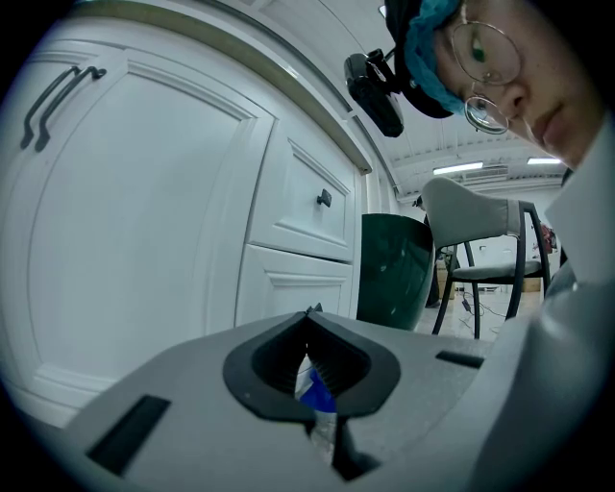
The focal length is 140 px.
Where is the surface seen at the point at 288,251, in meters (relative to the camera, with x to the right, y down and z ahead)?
(-0.028, 0.012, 0.224)

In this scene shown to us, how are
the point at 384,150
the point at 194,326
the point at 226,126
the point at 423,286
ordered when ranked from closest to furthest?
the point at 194,326, the point at 226,126, the point at 423,286, the point at 384,150

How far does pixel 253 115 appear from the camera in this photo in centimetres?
17.5

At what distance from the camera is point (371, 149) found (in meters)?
2.558

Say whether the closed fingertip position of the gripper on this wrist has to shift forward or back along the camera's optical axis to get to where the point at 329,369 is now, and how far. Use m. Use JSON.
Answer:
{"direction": "back", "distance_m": 0.033}

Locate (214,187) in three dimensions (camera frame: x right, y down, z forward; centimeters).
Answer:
(-10.8, -6.6, 14.7)

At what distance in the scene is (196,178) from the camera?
0.434 feet

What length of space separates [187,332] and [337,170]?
1.399 feet

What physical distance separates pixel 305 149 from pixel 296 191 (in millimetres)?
98

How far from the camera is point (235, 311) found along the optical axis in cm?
15.5

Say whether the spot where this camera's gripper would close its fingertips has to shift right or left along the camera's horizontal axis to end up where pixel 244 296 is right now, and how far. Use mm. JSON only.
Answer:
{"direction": "left", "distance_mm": 85}

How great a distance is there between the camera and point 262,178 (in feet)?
0.627

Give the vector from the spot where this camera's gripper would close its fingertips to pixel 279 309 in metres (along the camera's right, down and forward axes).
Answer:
(-0.050, 0.048, 0.097)

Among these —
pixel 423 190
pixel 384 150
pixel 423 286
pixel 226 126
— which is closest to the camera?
pixel 226 126

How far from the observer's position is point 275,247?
205 millimetres

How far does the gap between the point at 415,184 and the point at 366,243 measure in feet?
13.754

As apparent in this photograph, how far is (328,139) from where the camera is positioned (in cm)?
33.2

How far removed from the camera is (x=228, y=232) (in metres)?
0.157

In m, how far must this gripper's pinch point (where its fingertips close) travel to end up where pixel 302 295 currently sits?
0.141

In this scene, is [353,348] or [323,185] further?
[323,185]

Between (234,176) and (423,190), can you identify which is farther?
(423,190)

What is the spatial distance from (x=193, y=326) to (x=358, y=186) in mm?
522

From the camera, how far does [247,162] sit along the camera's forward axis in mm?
174

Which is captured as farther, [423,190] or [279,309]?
[423,190]

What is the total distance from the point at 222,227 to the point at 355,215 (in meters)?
0.356

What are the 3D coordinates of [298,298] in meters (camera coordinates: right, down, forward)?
(-0.014, 0.094, 0.238)

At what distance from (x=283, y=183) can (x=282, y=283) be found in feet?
0.521
